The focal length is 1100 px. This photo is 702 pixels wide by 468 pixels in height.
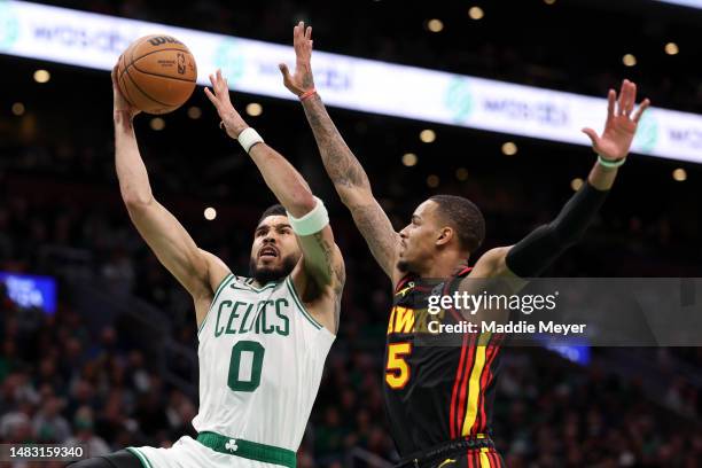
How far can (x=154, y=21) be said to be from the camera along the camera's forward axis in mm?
16406

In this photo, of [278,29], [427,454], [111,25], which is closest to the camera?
[427,454]

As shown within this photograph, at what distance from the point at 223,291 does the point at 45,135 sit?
19.0 m

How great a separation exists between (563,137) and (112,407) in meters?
9.64

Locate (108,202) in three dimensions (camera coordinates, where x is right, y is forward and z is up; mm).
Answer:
(-4386, 19844, 570)

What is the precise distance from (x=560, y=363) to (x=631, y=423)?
268cm

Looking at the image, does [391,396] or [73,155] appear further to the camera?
[73,155]

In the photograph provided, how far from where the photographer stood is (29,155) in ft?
66.9

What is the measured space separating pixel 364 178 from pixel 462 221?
1030 mm

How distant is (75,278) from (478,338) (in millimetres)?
12377

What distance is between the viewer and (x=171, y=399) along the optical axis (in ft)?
44.3

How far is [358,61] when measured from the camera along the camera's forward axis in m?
17.5

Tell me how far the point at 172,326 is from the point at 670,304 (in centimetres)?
908

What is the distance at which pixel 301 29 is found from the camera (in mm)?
5977

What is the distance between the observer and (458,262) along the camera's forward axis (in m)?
5.42

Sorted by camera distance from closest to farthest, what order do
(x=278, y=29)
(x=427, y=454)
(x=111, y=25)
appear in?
1. (x=427, y=454)
2. (x=111, y=25)
3. (x=278, y=29)

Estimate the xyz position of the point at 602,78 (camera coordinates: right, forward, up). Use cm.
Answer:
(496, 2161, 306)

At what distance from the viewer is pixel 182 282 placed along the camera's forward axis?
242 inches

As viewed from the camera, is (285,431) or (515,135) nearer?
(285,431)

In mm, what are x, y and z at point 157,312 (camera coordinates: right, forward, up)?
(-2881, 16359, -1171)

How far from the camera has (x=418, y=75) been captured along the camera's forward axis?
18031 mm

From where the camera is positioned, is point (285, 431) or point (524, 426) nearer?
point (285, 431)

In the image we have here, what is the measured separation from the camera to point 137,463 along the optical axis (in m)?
5.28
